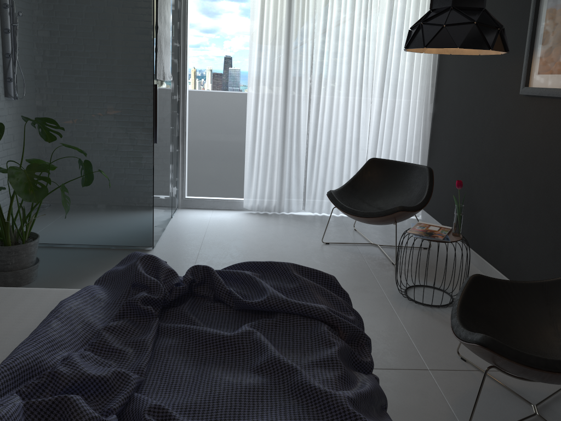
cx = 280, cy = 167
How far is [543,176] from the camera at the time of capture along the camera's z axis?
116 inches

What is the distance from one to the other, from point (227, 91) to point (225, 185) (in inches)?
37.8

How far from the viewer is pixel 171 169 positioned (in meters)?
4.45

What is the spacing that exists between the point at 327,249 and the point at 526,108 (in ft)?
5.93

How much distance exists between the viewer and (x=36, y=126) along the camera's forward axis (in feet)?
11.7

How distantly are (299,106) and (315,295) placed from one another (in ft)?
10.2

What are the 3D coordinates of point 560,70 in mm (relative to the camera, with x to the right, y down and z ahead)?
(1619, -556, 2796)

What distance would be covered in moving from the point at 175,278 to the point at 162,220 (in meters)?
2.39

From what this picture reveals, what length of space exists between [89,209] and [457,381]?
2779 mm

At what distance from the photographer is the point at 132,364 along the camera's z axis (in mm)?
1431

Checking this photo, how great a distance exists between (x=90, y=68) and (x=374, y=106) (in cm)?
265

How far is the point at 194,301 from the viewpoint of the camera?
180 cm

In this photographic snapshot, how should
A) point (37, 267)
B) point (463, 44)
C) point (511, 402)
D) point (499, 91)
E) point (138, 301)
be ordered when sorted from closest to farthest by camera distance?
point (138, 301)
point (511, 402)
point (463, 44)
point (37, 267)
point (499, 91)

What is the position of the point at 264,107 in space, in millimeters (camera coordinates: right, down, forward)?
(-159, -590, 4750)

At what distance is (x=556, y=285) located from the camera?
7.53 feet

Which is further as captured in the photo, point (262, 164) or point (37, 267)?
point (262, 164)

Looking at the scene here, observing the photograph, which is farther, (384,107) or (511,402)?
(384,107)

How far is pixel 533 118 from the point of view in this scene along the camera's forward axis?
3.06 m

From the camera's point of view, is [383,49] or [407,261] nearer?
[407,261]

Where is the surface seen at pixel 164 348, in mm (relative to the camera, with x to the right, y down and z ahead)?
(-362, 566, 1510)

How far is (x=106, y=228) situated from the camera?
12.2 feet

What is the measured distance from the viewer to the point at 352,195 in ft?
13.9

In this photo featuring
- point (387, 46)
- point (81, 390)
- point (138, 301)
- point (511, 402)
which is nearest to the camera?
point (81, 390)
